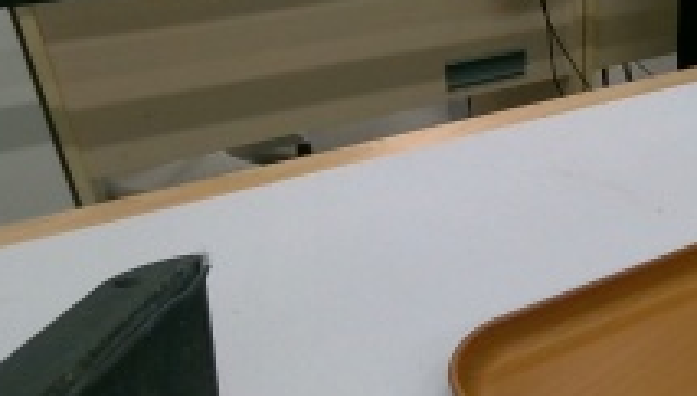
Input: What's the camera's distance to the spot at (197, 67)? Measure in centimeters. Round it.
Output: ~142 centimeters
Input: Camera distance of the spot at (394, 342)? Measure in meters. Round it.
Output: ~0.27 meters
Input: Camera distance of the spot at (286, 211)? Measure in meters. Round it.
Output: ~0.40 meters
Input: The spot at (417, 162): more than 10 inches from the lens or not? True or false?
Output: true
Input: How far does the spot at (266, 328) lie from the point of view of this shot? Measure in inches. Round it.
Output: ~11 inches
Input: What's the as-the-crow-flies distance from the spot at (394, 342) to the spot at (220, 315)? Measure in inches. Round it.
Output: ~3 inches
